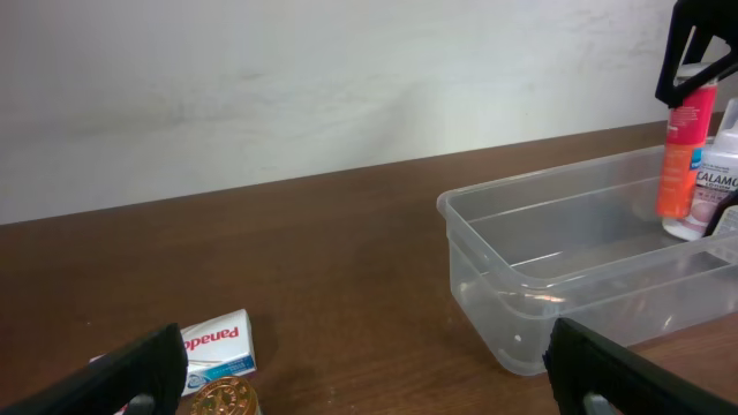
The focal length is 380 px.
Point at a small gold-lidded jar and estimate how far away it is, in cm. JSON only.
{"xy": [226, 397], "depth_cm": 22.1}
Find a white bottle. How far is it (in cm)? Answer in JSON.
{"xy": [718, 168], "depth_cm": 34.2}
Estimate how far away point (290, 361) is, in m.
0.303
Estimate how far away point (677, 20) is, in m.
0.286
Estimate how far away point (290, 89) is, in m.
0.558
